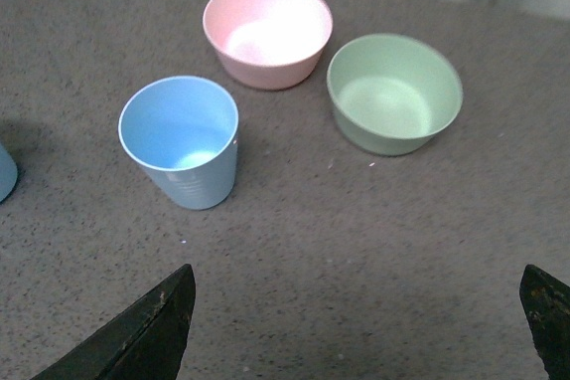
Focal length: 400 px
(1) The green bowl near <395, 92>, left or right of the fingertips, and how much?
[1] right 0.069 m [2] left 0.069 m
Solution: [1]
(2) Left or right of the gripper: the blue cup near <180, 122>?
[1] left [2] right
Solution: [1]
(3) How far should the end effector advance along its axis to be level with the green bowl near <395, 92>?
[1] 0.316 m [2] 0.471 m
Solution: [1]
(4) Along the approach axis only, how far from the fingertips to the blue cup near <180, 122>?
[1] 0.211 m [2] 0.127 m [3] 0.076 m
Solution: [1]
